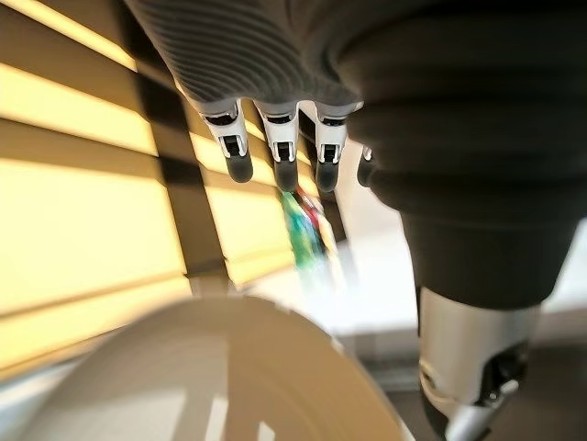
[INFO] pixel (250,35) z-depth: 7 cm
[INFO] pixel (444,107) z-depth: 5 cm
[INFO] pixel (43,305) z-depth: 15 cm
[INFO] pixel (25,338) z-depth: 13 cm
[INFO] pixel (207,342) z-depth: 14 cm
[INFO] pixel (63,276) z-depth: 16 cm
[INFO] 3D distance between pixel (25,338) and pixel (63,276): 4 cm
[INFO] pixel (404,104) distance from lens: 5 cm
